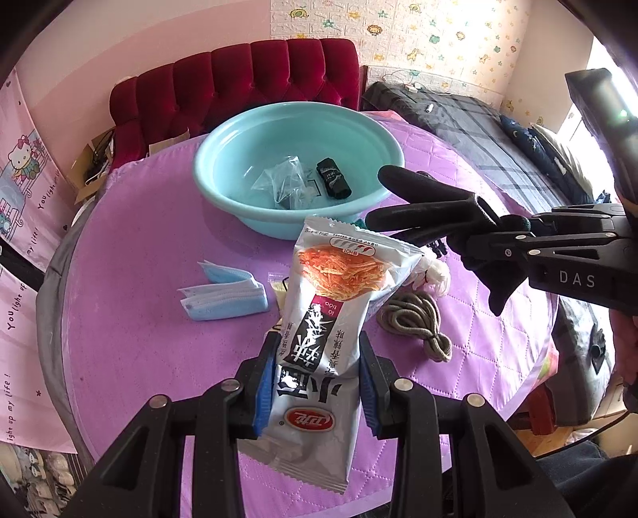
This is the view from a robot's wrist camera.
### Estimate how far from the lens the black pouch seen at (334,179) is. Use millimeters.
It's about 347 mm away.

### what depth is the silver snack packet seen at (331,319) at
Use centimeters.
Roughly 10.8 cm.

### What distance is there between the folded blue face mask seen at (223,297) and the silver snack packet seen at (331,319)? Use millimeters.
roughly 167 mm

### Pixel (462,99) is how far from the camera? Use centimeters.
117.9 cm, roughly.

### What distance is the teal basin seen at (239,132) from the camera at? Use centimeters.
I'd estimate 32.5 cm.

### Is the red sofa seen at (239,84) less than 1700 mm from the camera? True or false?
true

